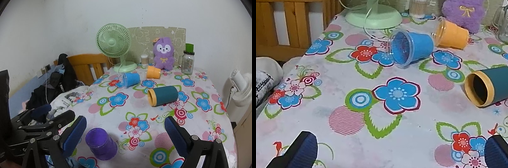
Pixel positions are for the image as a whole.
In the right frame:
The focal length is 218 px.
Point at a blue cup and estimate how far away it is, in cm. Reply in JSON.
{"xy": [410, 48], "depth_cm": 41.5}
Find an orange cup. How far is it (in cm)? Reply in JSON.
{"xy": [451, 34], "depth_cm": 51.1}
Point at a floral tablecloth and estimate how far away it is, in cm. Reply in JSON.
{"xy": [383, 144], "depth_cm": 29.2}
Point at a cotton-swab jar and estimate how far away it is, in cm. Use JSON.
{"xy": [419, 5], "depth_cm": 67.8}
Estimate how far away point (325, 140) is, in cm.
28.5
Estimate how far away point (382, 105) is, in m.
0.357
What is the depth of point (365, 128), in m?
0.312
